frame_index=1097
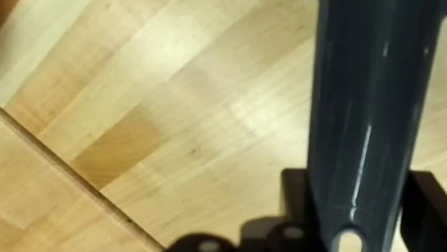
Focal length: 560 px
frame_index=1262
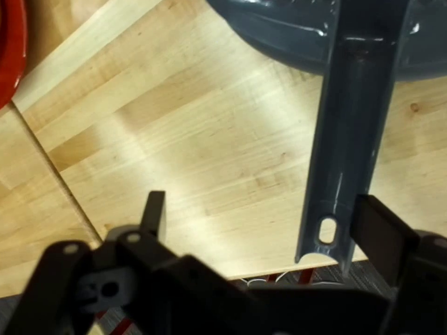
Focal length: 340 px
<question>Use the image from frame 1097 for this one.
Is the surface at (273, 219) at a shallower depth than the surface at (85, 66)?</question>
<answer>Yes.</answer>
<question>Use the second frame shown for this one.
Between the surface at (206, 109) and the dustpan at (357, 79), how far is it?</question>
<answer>The vector from the dustpan at (357, 79) to the surface at (206, 109) has a length of 14.7 cm.</answer>
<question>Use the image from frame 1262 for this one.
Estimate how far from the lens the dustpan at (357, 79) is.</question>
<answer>The dustpan at (357, 79) is at a depth of 15.8 cm.</answer>
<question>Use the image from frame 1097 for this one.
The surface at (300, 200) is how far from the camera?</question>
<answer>In camera coordinates, the surface at (300, 200) has a depth of 14.3 cm.</answer>
